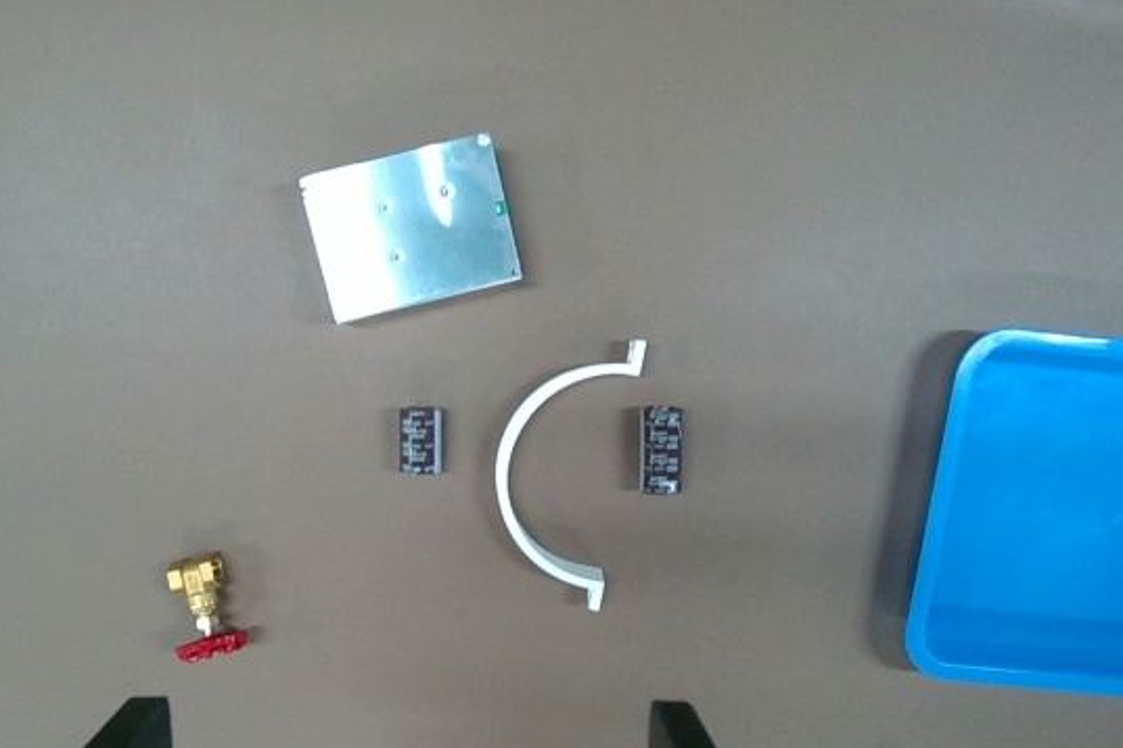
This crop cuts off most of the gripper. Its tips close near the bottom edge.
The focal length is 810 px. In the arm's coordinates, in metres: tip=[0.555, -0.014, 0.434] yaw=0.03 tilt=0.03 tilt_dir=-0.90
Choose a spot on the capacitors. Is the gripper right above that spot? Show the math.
Capacitors: at (423, 437)
Spot straight below the gripper: (435, 461)
Gap right in the image: about -0.008 m
Gap up in the image: about 0.017 m
Image right, in the arm's axes = (cos(yaw), sin(yaw)) = (cos(0.03), sin(0.03)) = (1.000, 0.030)
Image up, in the arm's axes = (-sin(yaw), cos(yaw)) = (-0.030, 1.000)
Move = gap right * image right + gap up * image up = -0.008 * (1.000, 0.030) + 0.017 * (-0.030, 1.000) = (-0.009, 0.017) m
Goal = tip + move = (0.555, -0.014) + (-0.009, 0.017) = (0.546, 0.003) m
Length of the move = sqrt((-0.009)^2 + 0.017^2) = 0.019 m
Lined up (within 0.02 m)? 0.019 < 0.02, so yes
